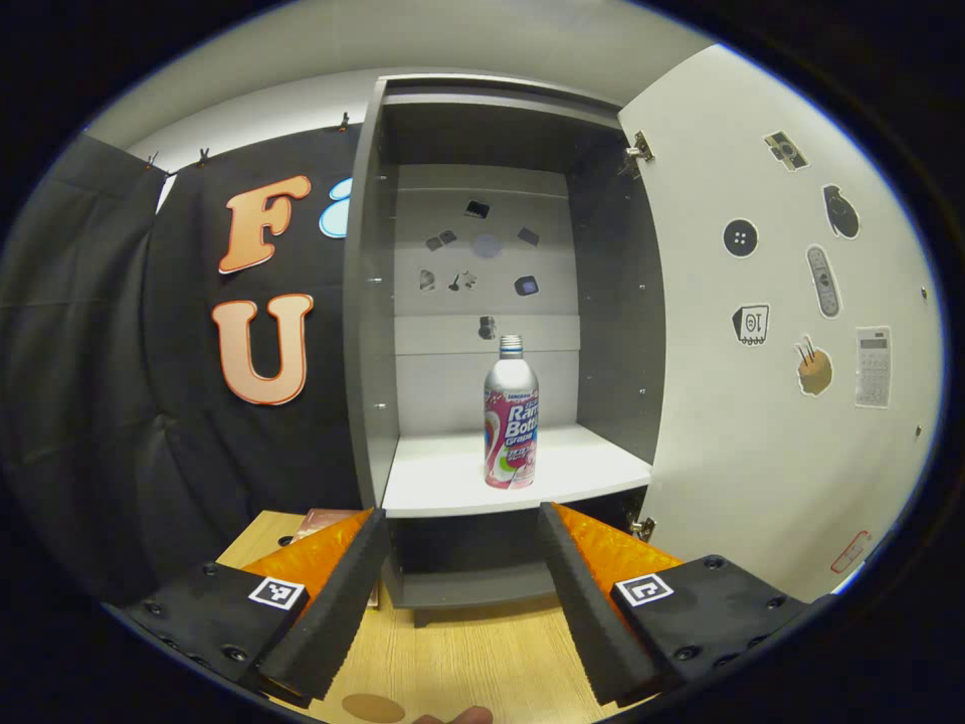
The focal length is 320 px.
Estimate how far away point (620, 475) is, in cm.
36.9
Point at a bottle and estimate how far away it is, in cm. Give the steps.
Location: (513, 380)
Edges: (485, 411), (537, 411)
Size in the image = 537 - 485 = 52 px
True size ≈ 6.1 cm
Depth = focal length · true size / size in the image = 320 · 6.1 / 52 = 37.5 cm
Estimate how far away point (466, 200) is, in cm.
59.7
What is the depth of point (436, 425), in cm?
62.1
